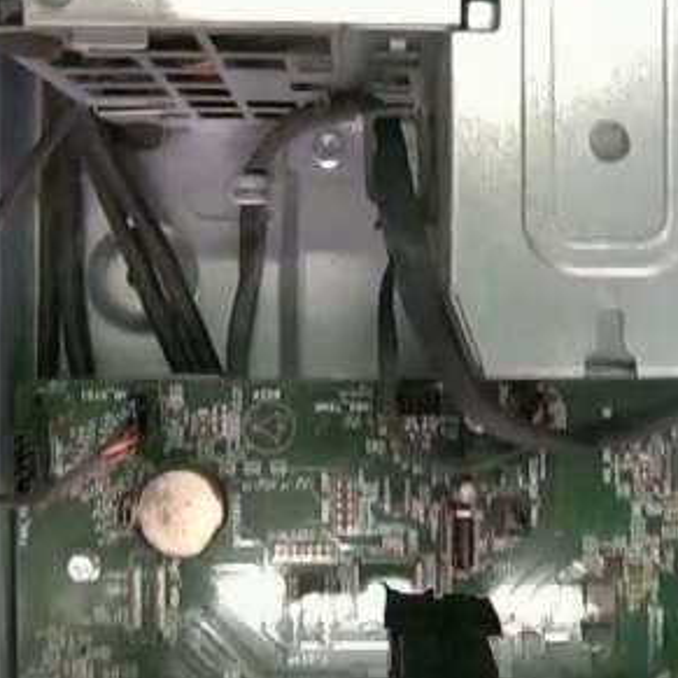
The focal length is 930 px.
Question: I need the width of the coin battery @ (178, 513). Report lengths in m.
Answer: 0.021 m.

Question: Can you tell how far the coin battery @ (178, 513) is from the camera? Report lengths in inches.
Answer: 8.5 in.

